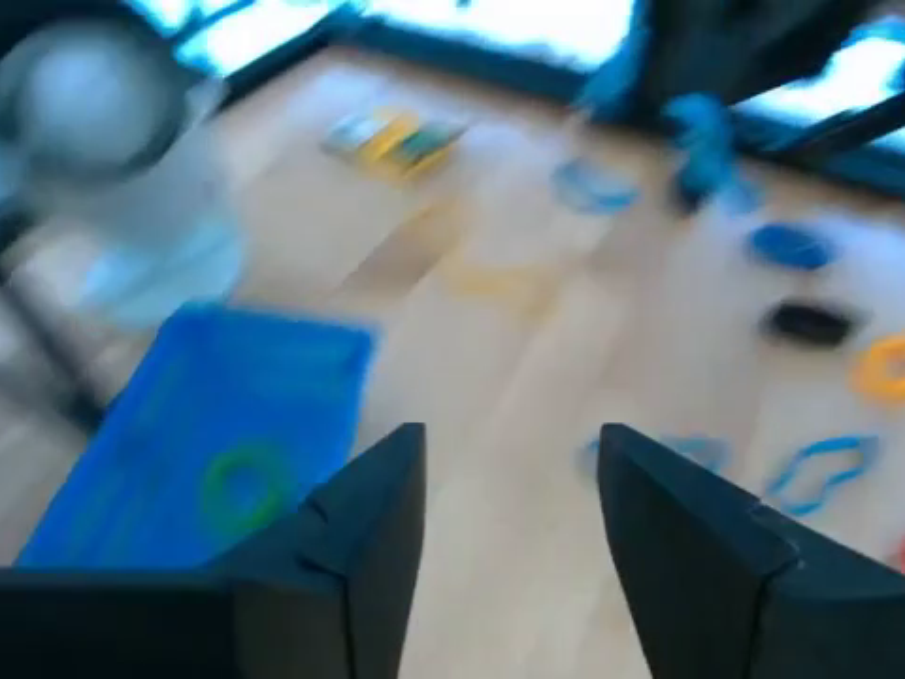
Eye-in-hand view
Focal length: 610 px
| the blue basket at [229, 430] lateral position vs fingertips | 13.8 cm to the left. |
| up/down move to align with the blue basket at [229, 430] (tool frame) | 10.8 cm down. |
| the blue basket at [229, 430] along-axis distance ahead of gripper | 21.1 cm. |
